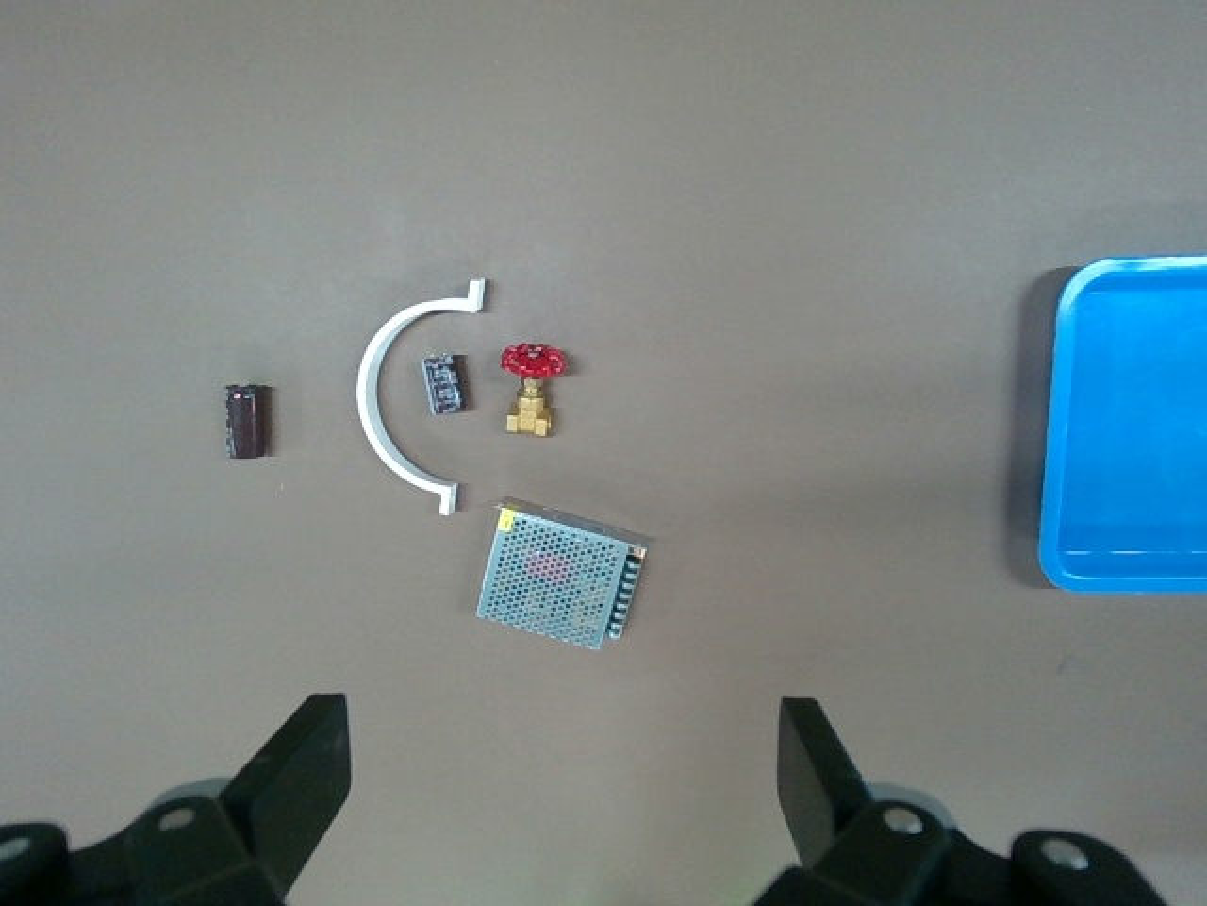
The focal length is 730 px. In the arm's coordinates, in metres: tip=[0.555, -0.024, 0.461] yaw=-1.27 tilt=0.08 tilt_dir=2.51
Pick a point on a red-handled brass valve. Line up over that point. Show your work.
Red-handled brass valve: pixel (534, 363)
Spot straight below the gripper: (634, 458)
Gap right in the picture: about -0.076 m
Gap up in the picture: about 0.082 m
Picture right, in the arm's axes = (cos(yaw), sin(yaw)) = (cos(-1.27), sin(-1.27)) = (0.296, -0.955)
Picture up, in the arm's axes = (-sin(yaw), cos(yaw)) = (0.955, 0.296)
Move = gap right * picture right + gap up * picture up = -0.076 * (0.296, -0.955) + 0.082 * (0.955, 0.296) = (0.056, 0.097) m
Target = tip + move = (0.555, -0.024) + (0.056, 0.097) = (0.611, 0.073) m
Distance to move = sqrt(0.056^2 + 0.097^2) = 0.112 m
Lined up already (within 0.02 m)? 0.112 >= 0.02, so no
